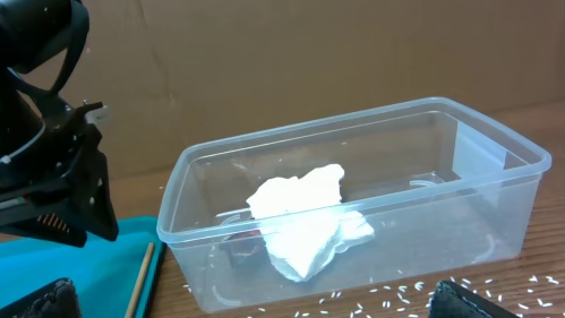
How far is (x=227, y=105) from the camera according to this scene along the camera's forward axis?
603mm

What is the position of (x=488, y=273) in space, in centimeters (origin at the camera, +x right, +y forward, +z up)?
(17.5, 32.6, -9.8)

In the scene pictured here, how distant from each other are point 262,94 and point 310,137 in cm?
18.5

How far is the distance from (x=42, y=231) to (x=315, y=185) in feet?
0.93

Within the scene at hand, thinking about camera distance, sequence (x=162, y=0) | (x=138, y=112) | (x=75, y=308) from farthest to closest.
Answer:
(x=138, y=112) → (x=162, y=0) → (x=75, y=308)

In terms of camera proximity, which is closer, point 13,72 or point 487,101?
point 13,72

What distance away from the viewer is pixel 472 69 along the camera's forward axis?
602 millimetres

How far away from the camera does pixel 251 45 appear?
56.3cm

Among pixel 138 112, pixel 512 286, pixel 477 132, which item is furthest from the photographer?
pixel 138 112

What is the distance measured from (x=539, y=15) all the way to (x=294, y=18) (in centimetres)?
35.9

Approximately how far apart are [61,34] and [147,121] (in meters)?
0.36

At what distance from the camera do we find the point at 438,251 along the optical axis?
0.32 m

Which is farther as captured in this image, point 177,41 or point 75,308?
point 177,41

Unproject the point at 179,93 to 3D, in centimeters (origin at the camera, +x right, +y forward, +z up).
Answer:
(-16.8, 58.8, 10.7)

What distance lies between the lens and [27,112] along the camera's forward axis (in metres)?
0.24

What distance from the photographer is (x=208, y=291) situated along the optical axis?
12.46 inches

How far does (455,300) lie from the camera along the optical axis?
0.09 m

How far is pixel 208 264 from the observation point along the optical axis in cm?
29.7

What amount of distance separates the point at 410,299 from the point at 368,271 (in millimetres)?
40

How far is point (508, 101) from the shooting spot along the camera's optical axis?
0.63 meters

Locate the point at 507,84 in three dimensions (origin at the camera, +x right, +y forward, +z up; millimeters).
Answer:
(359, 617, 119)

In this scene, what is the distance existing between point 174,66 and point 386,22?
32.8cm

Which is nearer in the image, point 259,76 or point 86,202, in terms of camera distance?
point 86,202
